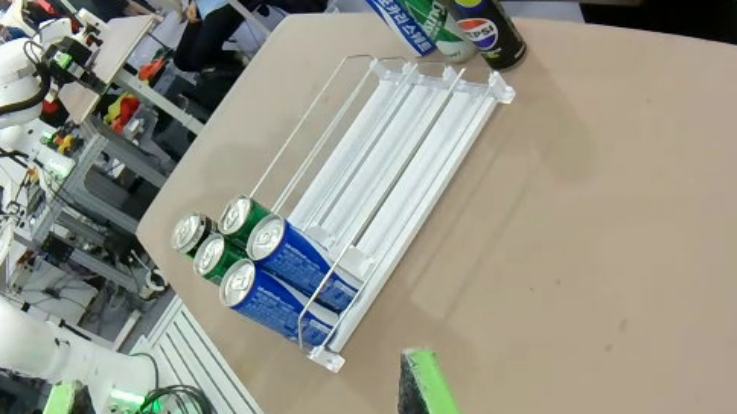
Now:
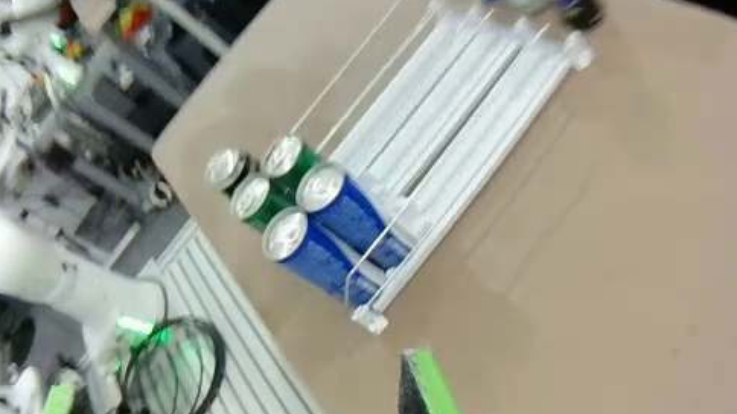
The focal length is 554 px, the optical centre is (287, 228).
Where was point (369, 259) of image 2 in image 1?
[318, 301]
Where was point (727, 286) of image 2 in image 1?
[657, 280]
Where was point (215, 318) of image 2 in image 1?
[203, 385]
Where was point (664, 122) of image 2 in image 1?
[586, 138]
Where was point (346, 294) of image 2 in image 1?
[300, 336]
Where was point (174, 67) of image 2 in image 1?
[162, 155]
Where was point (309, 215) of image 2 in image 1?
[257, 264]
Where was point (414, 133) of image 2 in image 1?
[361, 185]
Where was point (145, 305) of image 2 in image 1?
[136, 377]
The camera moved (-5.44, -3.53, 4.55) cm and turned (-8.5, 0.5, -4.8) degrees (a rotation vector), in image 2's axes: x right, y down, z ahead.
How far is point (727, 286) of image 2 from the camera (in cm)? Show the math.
In image 1: (657, 280)
Lens distortion: too large to triangulate
Depth ≈ 33.8 cm
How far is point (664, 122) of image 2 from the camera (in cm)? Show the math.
In image 1: (586, 138)
Lens distortion: too large to triangulate
Depth ≈ 43.1 cm
